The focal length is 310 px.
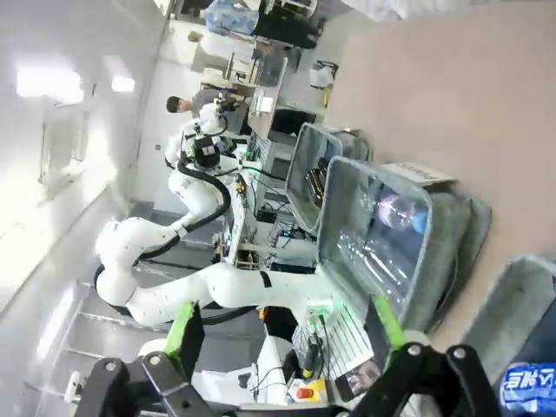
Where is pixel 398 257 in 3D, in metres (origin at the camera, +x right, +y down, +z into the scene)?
(0.199, 0.072, 0.487)

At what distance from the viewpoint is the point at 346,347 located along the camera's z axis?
2.730 ft

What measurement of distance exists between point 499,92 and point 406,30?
12.72 inches

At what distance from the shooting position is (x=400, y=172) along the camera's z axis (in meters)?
0.450

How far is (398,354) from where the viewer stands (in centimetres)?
10.1

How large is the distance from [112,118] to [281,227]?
2961 mm

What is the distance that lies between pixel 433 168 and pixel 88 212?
159.75 inches

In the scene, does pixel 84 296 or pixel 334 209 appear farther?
pixel 84 296

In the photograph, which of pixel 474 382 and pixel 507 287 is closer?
pixel 474 382

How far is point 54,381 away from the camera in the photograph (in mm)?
2132

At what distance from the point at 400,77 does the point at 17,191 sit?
256.3 cm

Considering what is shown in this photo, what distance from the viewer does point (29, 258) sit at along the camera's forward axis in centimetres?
205.2

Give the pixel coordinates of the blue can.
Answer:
(529, 382)

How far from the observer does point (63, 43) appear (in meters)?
1.928

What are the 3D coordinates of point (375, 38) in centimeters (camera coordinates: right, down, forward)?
(25.0, -44.8, 68.5)

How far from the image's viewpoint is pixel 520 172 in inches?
11.62

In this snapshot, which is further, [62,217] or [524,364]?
[62,217]

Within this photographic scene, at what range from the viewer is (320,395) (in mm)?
833
